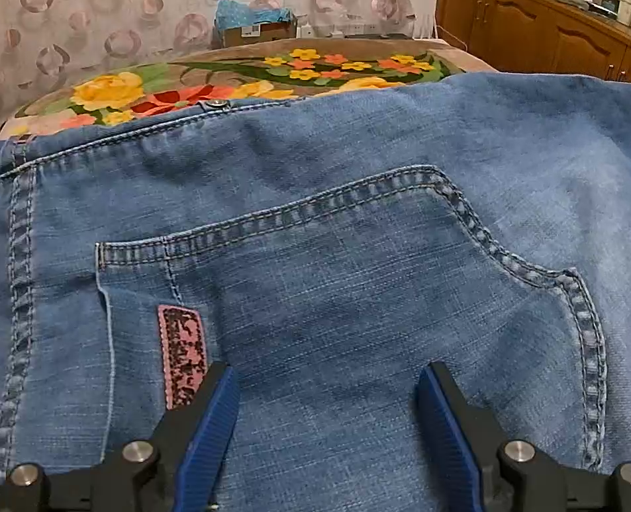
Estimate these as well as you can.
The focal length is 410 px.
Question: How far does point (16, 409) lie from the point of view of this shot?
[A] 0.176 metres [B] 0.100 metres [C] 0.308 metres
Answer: [B]

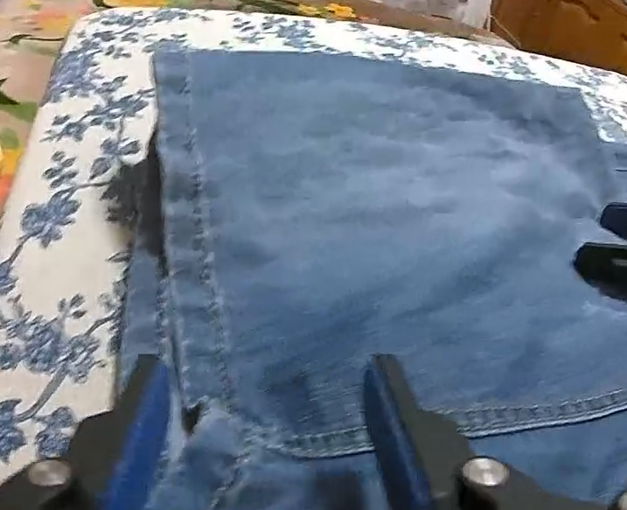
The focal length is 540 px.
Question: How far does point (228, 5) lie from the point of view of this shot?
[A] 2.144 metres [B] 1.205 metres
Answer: [B]

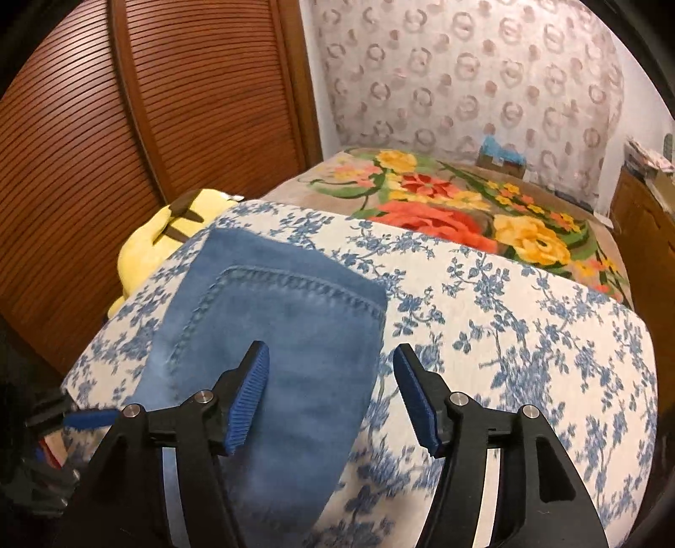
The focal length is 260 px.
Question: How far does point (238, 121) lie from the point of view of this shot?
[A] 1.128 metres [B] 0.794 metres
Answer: [B]

